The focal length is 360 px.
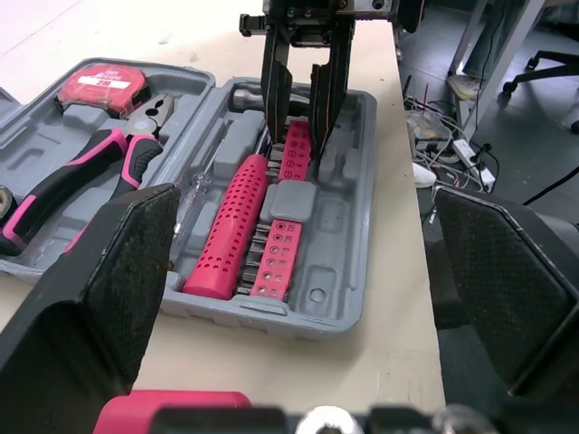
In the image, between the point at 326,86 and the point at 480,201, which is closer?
the point at 480,201

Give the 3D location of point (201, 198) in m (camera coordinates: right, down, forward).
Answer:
(-0.053, -0.011, 0.213)

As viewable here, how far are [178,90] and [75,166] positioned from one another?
111 millimetres

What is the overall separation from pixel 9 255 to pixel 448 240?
21.5cm

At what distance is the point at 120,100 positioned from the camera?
0.255 m

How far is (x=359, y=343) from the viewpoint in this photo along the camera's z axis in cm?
16.3

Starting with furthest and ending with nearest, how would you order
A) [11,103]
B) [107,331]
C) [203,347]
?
[11,103]
[203,347]
[107,331]

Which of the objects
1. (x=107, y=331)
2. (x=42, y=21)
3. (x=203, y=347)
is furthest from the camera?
(x=42, y=21)

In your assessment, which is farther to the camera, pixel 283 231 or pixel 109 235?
pixel 283 231

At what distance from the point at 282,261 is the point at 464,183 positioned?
1.052 meters

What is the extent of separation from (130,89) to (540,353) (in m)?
0.285

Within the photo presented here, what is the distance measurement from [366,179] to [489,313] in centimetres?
14.4

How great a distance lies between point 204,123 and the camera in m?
0.241

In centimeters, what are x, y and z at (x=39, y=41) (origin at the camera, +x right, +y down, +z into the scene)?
(-27.4, -19.2, 38.1)

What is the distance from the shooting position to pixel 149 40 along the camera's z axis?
38.4cm

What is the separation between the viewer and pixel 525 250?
0.208 feet

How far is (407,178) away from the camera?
24.2 cm

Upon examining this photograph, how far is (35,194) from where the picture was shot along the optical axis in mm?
191

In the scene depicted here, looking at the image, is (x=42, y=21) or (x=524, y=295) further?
(x=42, y=21)

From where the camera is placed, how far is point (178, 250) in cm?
18.9

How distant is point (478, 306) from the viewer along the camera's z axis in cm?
7.7

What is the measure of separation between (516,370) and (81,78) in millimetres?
318

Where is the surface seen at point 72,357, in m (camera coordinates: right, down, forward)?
(-0.035, 0.023, 0.056)
